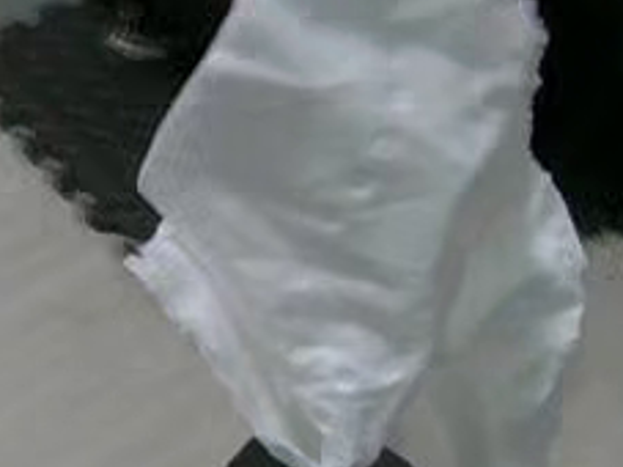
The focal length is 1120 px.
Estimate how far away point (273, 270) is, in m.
0.11
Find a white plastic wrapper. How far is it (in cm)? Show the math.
Position in the image: (366, 254)
Edge pixels: (284, 461), (541, 29)
Apparent span = sqrt((541 - 284)^2 + (461 - 29)^2) = 503 px
Physical span: about 4.8 cm
Depth = focal length * physical span / apparent span = 1120 * 4.8 / 503 = 10.7 cm
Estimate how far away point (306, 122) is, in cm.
10.4
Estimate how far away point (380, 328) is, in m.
0.10
